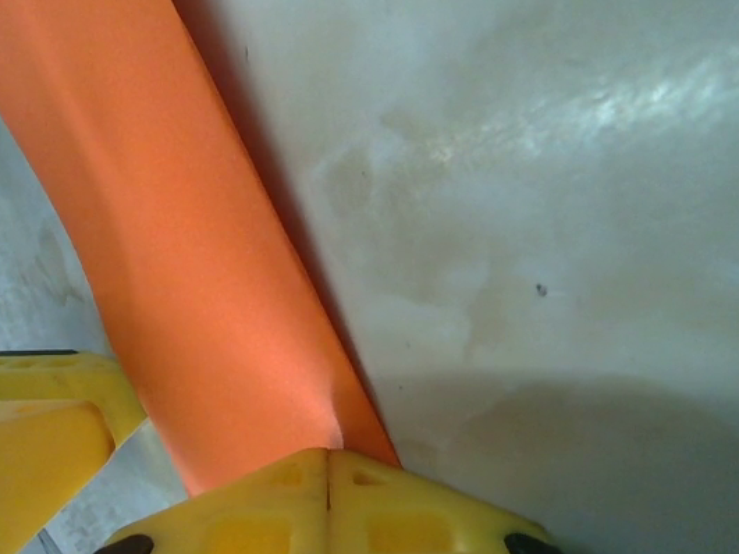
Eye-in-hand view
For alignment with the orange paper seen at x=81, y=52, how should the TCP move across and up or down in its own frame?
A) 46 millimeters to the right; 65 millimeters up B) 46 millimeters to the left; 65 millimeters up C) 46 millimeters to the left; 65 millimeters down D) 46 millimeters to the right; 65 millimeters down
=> B
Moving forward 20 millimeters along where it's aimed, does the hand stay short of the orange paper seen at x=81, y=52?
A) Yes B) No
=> A
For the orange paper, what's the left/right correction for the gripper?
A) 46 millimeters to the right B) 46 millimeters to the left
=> B
